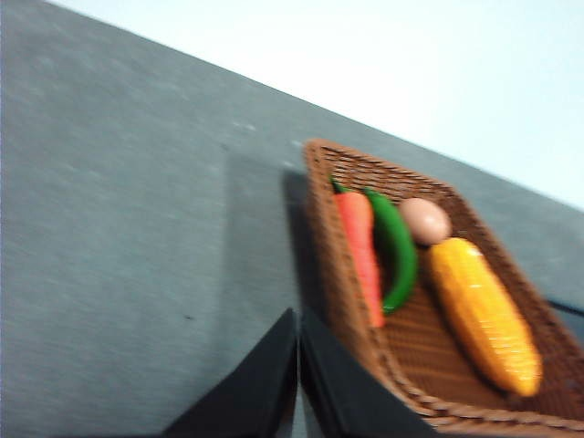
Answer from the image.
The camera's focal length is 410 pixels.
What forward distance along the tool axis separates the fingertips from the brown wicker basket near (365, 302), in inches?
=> 4.0 inches
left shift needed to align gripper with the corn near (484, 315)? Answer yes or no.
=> no
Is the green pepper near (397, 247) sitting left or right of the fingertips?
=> right
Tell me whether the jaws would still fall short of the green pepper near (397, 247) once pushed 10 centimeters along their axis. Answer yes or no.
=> yes
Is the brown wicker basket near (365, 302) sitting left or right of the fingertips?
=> right
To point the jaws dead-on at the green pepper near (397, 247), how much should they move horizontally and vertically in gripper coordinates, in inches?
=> 3.4 inches right; 3.2 inches down
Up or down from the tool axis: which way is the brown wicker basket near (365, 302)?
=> down
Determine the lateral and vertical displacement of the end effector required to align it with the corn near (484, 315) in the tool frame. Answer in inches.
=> 5.5 inches right; 4.2 inches down
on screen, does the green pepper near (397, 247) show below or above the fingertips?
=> above
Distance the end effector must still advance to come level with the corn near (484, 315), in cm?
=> 16.6 centimeters
